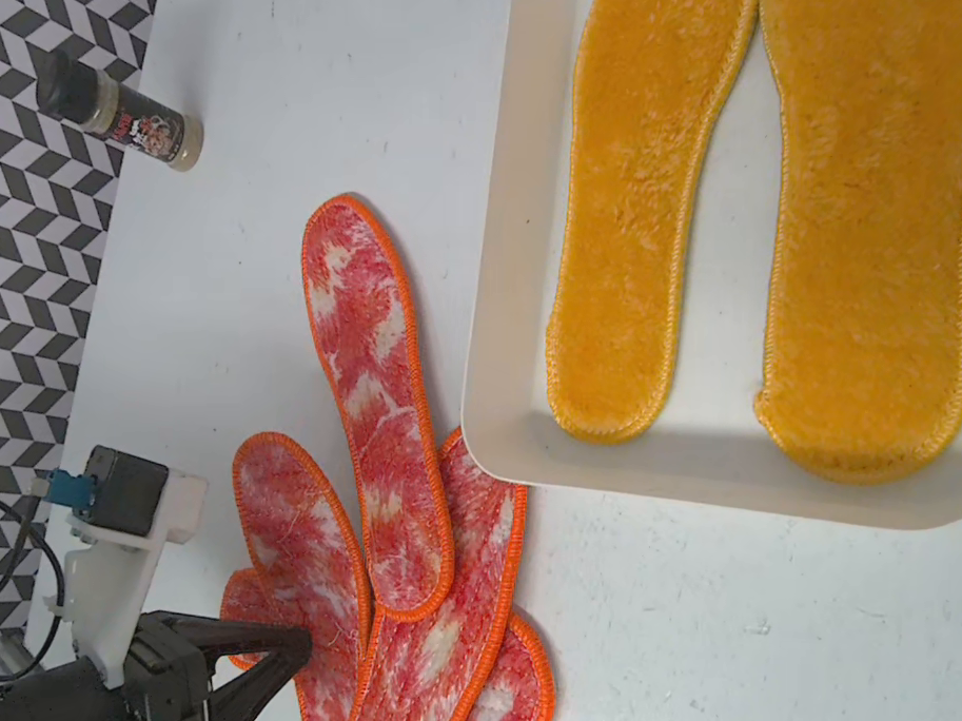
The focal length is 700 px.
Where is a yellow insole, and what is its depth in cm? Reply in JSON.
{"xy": [673, 5], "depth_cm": 28.6}
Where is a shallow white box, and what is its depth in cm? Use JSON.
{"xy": [708, 458], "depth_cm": 26.2}
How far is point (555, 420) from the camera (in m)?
0.301
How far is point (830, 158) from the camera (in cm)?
23.8
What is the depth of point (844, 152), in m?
0.236
